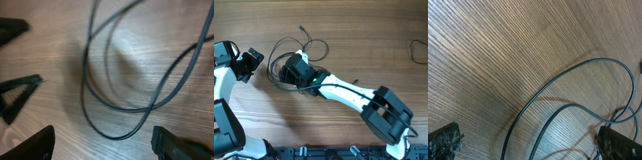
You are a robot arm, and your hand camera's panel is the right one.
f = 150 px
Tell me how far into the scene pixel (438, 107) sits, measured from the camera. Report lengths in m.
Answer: ~0.124 meters
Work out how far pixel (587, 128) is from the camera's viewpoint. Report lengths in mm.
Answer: ~240 millimeters
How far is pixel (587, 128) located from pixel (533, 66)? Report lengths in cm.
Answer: ~15.2 centimeters
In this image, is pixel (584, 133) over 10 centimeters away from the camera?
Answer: yes
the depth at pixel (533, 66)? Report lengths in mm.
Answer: ~164 millimeters
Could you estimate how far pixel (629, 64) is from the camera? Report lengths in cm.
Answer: ~26.8 centimeters
